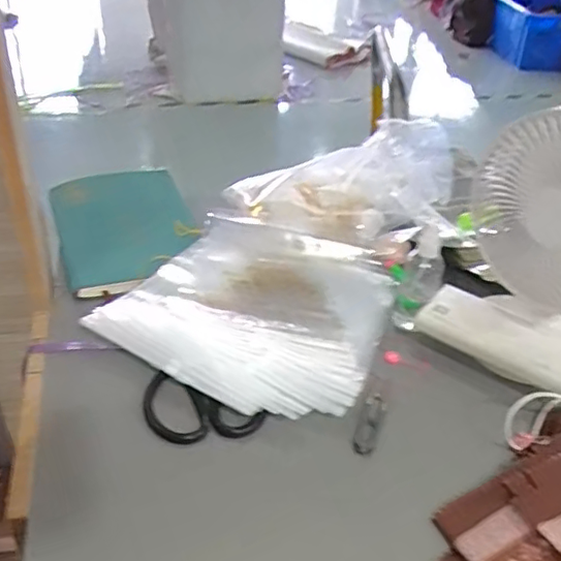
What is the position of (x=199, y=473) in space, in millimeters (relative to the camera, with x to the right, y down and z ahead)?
(-71, 170, 513)

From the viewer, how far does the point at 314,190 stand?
2.775 feet

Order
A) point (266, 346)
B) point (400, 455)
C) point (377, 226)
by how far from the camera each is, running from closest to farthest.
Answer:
point (400, 455), point (266, 346), point (377, 226)

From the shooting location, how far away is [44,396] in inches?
22.13

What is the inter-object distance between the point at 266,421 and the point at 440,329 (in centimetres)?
22.1

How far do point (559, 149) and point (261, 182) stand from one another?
39.9 centimetres

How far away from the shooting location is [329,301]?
681 mm

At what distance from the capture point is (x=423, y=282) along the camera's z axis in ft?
2.21

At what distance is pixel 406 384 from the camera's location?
0.63 meters

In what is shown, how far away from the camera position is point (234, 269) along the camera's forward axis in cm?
72.3

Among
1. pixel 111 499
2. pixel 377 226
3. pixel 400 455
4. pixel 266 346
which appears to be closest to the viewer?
pixel 111 499

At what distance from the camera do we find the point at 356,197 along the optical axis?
2.767 ft

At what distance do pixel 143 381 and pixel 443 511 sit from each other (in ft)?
0.99

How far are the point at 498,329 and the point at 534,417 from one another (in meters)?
0.10

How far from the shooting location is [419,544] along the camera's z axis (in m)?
0.47

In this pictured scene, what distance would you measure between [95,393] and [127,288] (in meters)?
0.16

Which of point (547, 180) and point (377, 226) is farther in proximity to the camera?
point (377, 226)

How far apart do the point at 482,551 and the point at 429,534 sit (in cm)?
4.3

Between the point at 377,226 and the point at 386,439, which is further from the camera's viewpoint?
the point at 377,226

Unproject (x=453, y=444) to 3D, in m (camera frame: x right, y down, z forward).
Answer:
(0.162, 0.155, 0.560)

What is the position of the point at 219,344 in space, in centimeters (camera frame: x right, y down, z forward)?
(-6.1, 6.4, 59.1)

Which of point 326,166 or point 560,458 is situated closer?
point 560,458

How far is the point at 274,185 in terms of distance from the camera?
0.83 meters
